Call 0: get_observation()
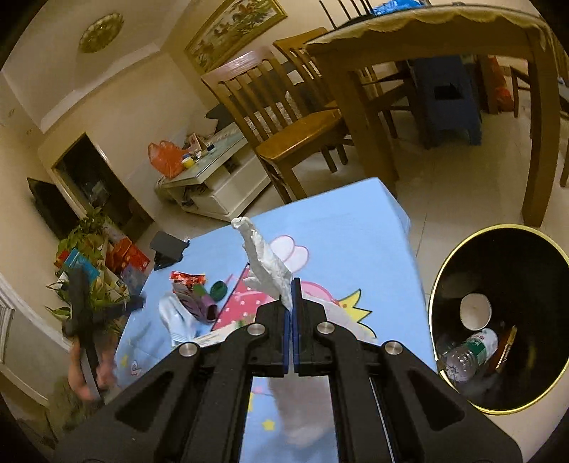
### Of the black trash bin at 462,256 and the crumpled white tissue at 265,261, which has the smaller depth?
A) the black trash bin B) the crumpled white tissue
B)

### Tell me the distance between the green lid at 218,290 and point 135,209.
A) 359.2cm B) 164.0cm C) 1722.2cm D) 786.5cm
A)

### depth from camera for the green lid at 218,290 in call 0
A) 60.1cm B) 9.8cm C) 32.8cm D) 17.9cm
C)

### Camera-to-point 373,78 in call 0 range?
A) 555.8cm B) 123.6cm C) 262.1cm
B)

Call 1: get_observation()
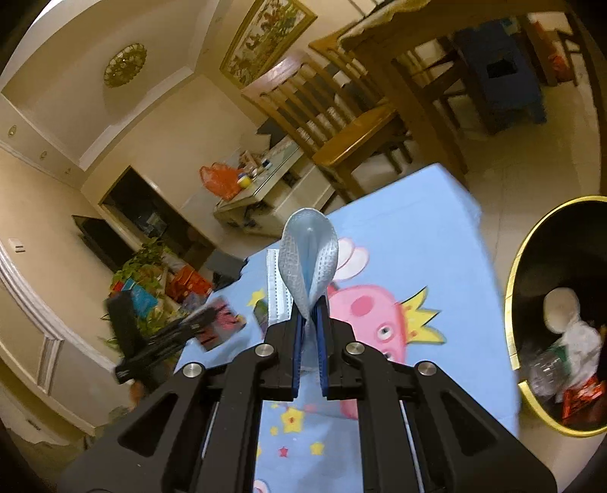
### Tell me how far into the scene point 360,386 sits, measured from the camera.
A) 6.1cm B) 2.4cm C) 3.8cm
A)

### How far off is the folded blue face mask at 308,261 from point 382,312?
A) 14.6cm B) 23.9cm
A)

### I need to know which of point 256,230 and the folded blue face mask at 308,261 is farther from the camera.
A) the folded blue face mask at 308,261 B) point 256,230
B)

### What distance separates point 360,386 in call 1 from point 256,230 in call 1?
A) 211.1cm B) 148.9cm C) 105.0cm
A)

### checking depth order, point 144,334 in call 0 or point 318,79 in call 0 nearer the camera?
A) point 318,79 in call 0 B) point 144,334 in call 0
B)

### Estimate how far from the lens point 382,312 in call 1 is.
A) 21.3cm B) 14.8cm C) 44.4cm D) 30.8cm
A)

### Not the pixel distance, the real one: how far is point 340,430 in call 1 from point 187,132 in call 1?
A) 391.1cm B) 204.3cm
A)

